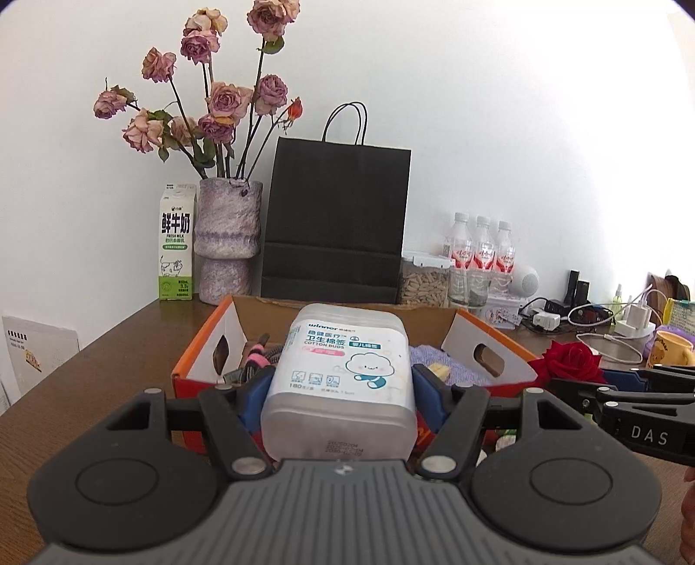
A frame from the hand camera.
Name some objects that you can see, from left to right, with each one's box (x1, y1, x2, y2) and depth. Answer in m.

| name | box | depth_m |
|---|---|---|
| dried pink rose | [93, 90, 127, 119] | 0.391 |
| dried pink rose | [122, 109, 164, 153] | 0.397 |
| dried pink rose | [142, 47, 176, 83] | 0.388 |
| milk carton | [158, 184, 196, 300] | 0.552 |
| dried pink rose | [169, 116, 197, 146] | 0.510 |
| dried pink rose | [181, 30, 219, 64] | 0.347 |
| gray stone vase | [194, 178, 262, 304] | 0.546 |
| dried pink rose | [198, 113, 235, 144] | 0.448 |
| dried pink rose | [207, 82, 253, 126] | 0.419 |
| dried pink rose | [254, 74, 288, 116] | 0.443 |
| black paper bag | [261, 103, 410, 303] | 0.574 |
| clear plastic jar | [398, 253, 454, 306] | 0.616 |
| clear plastic bottle | [467, 216, 496, 307] | 0.647 |
| clear plastic bottle | [490, 220, 516, 292] | 0.689 |
| red rose | [529, 341, 606, 387] | 0.173 |
| white power adapter | [533, 311, 561, 331] | 0.622 |

